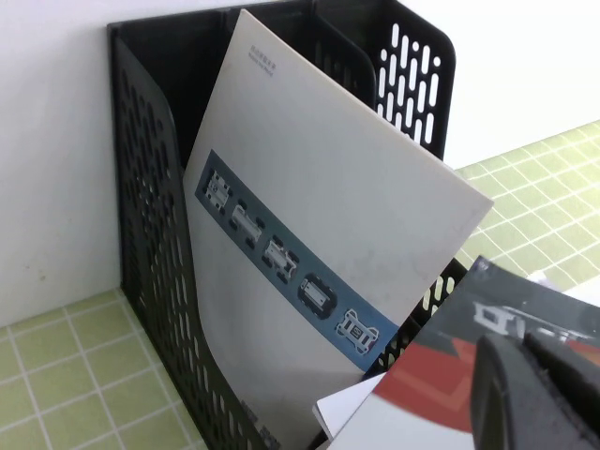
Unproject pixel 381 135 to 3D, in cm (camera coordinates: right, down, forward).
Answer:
(4.5, -5.5, 32.7)

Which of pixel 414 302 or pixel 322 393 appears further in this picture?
pixel 322 393

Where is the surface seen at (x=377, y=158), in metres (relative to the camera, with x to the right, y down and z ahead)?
(0.044, -0.042, 0.331)

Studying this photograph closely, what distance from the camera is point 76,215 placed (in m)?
0.491

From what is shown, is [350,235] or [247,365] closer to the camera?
[350,235]

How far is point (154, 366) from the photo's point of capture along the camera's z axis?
0.536 metres

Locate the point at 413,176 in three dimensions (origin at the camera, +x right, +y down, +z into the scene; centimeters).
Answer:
(6.2, -3.0, 31.7)

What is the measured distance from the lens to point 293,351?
404mm

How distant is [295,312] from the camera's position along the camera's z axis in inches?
15.62

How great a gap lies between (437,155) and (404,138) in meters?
0.178

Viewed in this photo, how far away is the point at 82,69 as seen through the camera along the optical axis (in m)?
0.399

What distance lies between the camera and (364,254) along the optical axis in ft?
1.138

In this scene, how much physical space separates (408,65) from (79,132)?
27.8 cm

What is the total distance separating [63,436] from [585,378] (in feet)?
1.551

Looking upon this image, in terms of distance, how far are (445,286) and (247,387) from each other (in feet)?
0.670

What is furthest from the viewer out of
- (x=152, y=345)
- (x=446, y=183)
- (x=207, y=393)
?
(x=152, y=345)

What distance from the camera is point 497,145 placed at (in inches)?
33.63

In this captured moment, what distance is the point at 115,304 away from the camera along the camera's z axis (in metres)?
0.581

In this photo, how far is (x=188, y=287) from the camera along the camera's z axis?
40.6cm

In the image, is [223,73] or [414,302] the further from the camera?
[223,73]

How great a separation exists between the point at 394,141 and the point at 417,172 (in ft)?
0.076

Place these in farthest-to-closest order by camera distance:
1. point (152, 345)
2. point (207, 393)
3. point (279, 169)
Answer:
point (152, 345) → point (207, 393) → point (279, 169)

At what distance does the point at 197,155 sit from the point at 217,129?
3.4 centimetres
